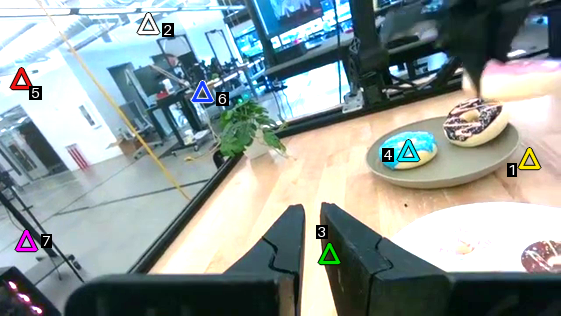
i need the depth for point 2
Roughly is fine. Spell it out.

Four hundred five centimetres.

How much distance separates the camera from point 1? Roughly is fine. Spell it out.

Thirty-four centimetres.

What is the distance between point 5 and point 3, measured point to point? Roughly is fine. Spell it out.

Five hundred forty-nine centimetres.

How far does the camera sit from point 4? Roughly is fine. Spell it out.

Forty centimetres.

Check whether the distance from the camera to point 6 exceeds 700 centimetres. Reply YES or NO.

NO.

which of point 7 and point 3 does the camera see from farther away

Point 7.

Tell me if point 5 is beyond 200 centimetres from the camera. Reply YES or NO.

YES.

